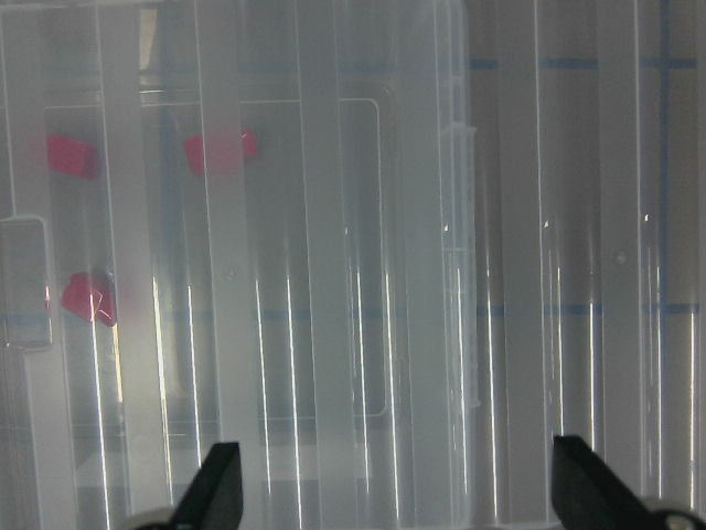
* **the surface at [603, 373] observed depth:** 0.510 m
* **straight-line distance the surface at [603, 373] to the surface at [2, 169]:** 0.619 m
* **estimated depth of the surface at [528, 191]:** 0.499 m
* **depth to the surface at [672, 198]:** 0.502 m
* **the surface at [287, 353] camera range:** 0.498 m
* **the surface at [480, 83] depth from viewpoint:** 0.492 m
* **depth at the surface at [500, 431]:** 0.511 m
